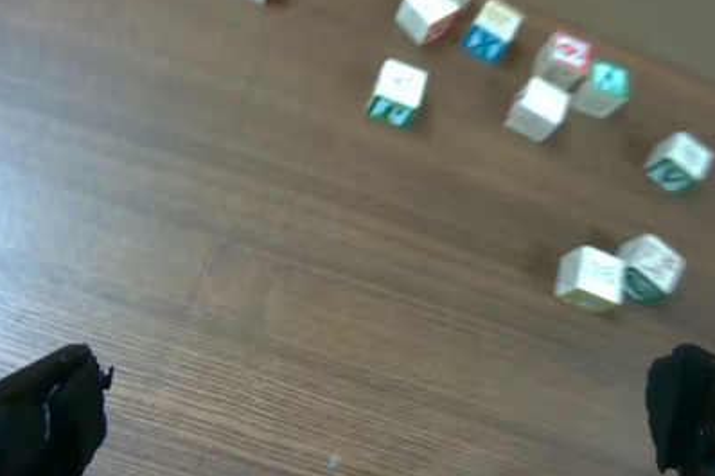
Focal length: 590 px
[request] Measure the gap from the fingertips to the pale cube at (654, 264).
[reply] 33.7 cm
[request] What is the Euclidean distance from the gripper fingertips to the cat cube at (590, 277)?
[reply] 30.2 cm
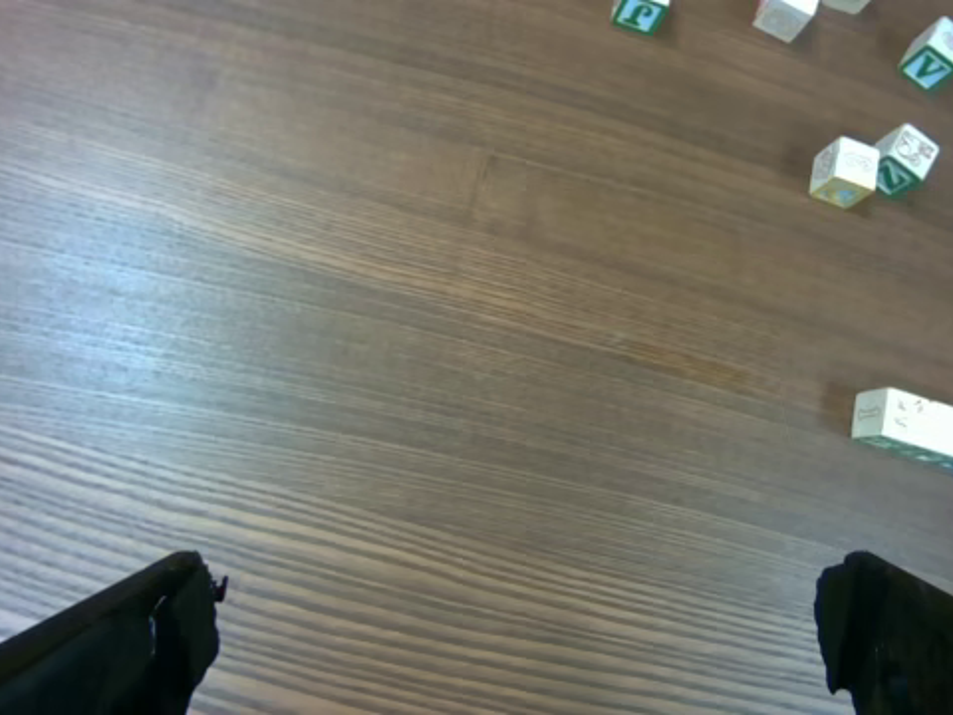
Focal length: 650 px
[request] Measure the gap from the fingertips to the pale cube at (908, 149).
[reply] 44.6 cm
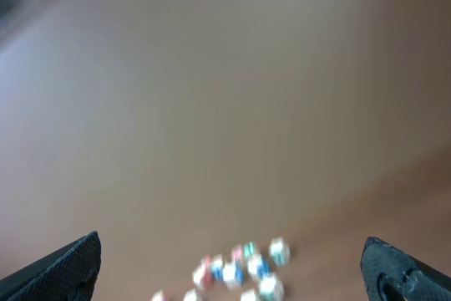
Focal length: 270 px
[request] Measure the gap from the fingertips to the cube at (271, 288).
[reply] 43.3 cm
